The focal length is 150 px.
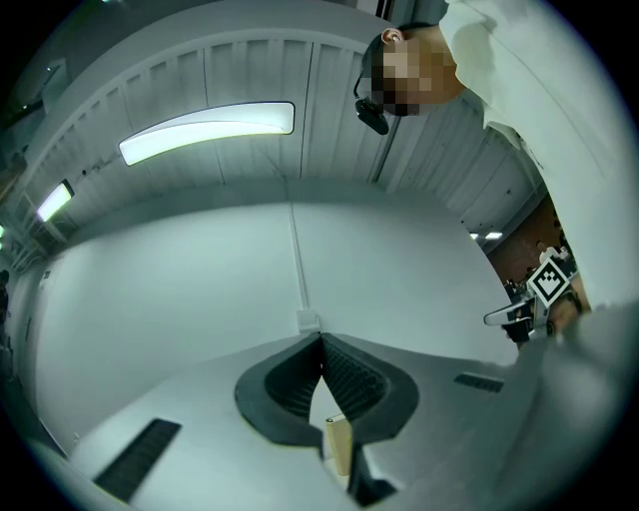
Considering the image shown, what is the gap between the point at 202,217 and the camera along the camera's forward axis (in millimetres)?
896

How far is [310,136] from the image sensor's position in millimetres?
1037

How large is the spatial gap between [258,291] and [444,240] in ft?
4.935

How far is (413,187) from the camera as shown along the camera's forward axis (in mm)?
1613

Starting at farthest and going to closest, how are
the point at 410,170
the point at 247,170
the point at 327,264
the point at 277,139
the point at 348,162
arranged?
the point at 410,170 → the point at 348,162 → the point at 247,170 → the point at 277,139 → the point at 327,264

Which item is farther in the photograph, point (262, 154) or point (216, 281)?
point (262, 154)

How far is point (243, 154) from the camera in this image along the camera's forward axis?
102.2 cm

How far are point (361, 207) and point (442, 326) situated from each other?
100.9 cm

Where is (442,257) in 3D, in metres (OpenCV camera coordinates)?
(0.953, 0.007, 0.971)

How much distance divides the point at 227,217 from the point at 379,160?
1463mm

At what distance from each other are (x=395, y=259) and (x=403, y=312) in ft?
1.111

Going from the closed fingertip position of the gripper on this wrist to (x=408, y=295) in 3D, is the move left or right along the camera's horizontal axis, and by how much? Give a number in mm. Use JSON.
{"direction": "right", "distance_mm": 491}

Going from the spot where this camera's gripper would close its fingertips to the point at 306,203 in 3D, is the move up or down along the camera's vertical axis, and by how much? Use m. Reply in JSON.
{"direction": "up", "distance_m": 0.461}

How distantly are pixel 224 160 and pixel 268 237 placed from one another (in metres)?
0.869

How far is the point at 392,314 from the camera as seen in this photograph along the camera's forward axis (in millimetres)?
680

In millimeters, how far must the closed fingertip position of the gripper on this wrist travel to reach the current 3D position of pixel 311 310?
529

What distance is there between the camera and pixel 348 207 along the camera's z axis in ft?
3.736

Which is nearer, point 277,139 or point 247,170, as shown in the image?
point 277,139

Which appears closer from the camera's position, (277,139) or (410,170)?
(277,139)

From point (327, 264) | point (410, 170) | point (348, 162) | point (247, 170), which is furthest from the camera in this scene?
point (410, 170)

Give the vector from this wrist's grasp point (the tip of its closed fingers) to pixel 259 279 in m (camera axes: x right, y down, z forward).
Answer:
(-0.302, 0.059, 0.593)

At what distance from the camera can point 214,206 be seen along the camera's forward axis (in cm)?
97.4

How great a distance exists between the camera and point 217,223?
88.0 centimetres

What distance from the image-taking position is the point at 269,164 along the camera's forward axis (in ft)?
3.767

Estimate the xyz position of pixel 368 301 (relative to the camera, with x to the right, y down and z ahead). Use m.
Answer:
(0.246, 0.223, 0.708)

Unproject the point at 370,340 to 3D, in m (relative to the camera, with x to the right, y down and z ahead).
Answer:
(0.229, 0.372, 0.598)

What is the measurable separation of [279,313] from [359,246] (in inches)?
23.89
